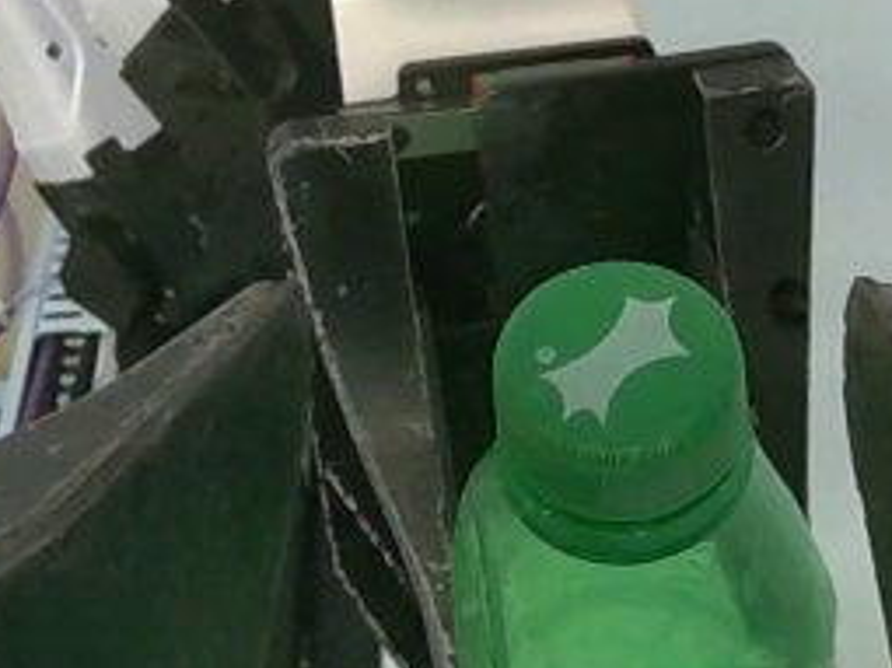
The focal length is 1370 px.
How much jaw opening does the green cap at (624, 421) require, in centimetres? roughly 2.8 centimetres
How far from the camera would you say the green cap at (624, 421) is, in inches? roughly 6.0 inches
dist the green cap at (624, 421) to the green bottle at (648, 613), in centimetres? roughly 3.6 centimetres
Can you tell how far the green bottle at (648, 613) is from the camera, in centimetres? roughly 17.5 centimetres
